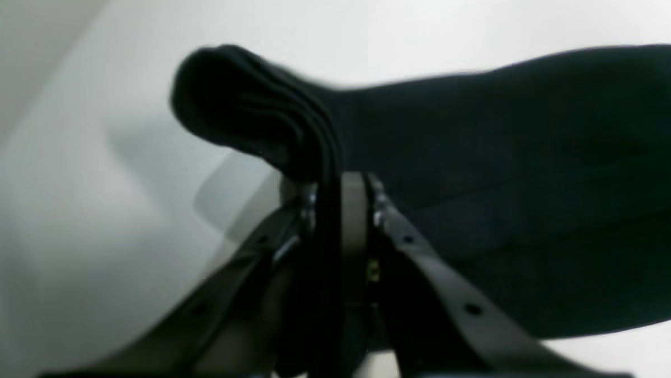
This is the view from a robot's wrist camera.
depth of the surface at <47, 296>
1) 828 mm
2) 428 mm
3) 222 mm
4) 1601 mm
3
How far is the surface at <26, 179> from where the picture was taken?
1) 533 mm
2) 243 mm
2
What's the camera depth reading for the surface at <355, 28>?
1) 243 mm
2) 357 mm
1
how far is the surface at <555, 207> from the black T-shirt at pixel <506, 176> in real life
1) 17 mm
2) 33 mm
2
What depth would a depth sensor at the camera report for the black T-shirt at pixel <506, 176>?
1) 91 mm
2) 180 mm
2
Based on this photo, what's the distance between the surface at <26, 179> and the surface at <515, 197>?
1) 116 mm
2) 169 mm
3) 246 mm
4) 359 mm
4
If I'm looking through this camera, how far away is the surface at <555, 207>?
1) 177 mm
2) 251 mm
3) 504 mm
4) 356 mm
1
